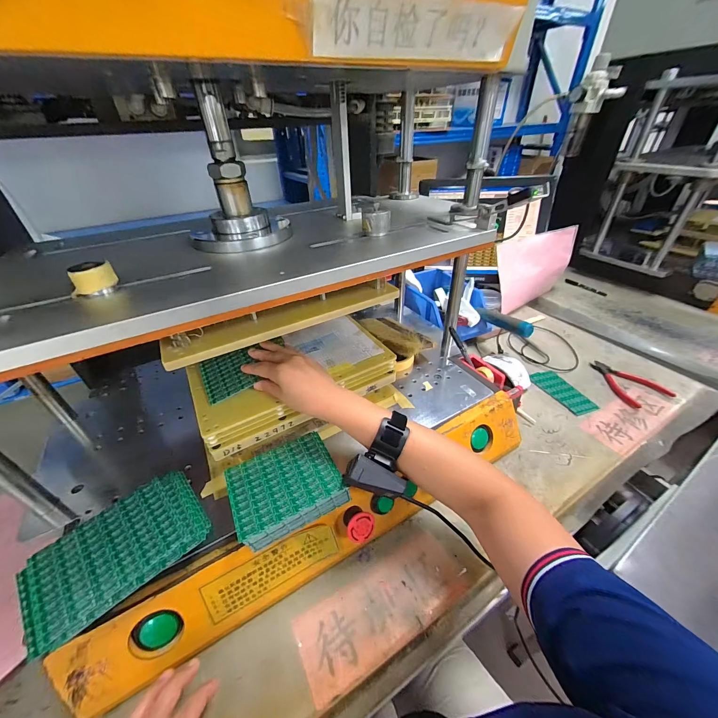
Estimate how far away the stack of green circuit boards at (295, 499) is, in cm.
39.2
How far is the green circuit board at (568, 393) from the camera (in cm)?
65.1
